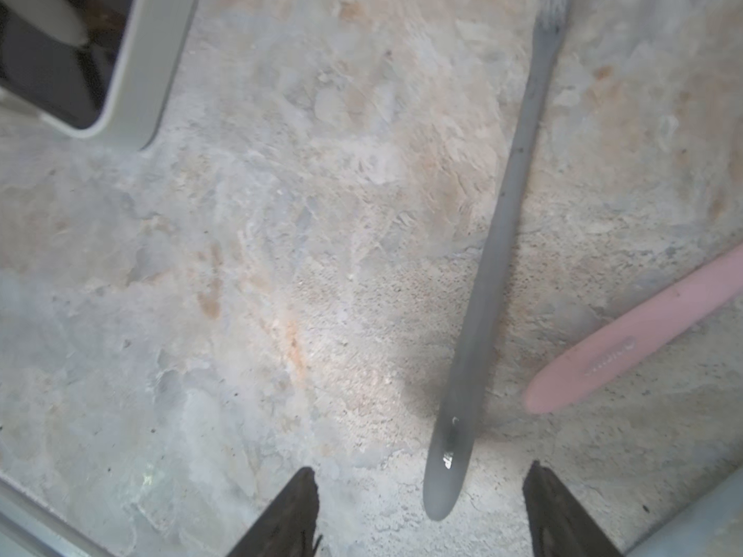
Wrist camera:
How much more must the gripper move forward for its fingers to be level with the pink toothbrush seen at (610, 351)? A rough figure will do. It's 3cm.
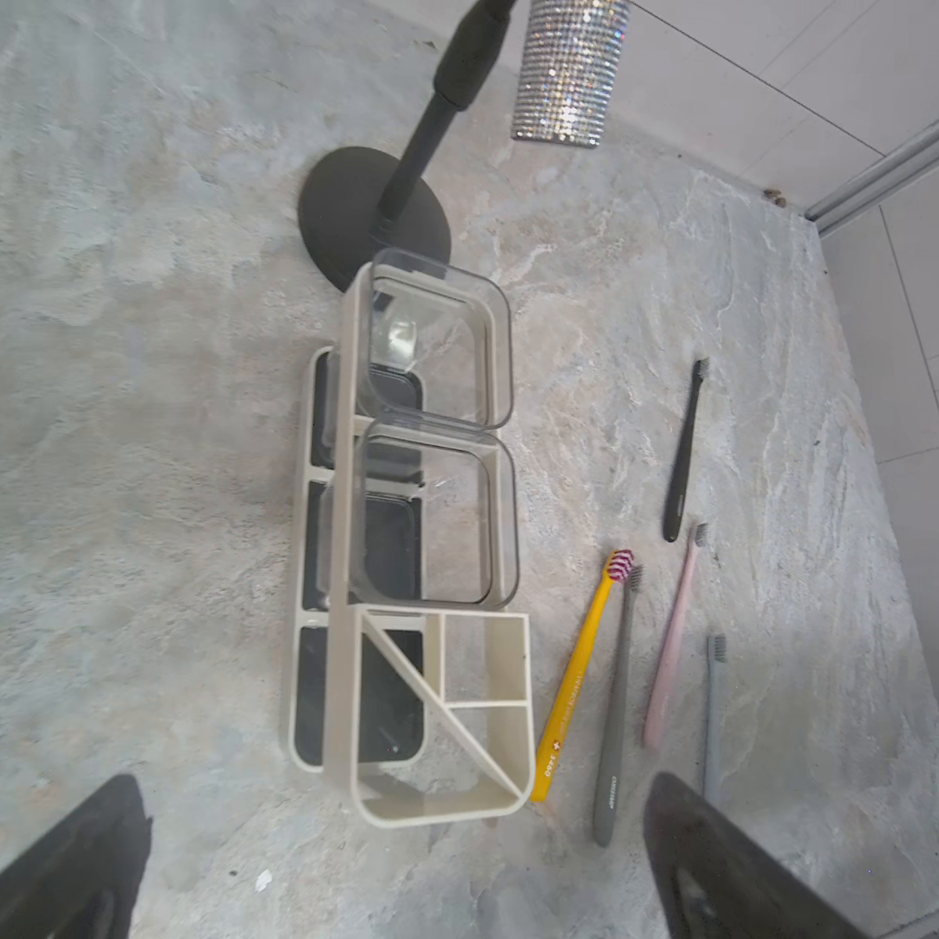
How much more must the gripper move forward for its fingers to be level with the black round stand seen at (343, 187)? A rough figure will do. It's 34cm.
